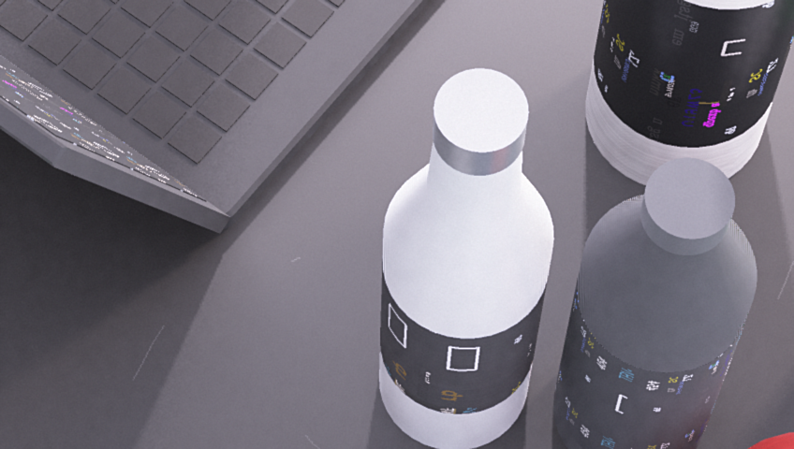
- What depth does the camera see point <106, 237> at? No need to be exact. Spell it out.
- one hundred two centimetres
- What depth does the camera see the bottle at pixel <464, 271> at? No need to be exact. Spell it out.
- eighty-four centimetres
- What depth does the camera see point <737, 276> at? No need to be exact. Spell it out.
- eighty-five centimetres
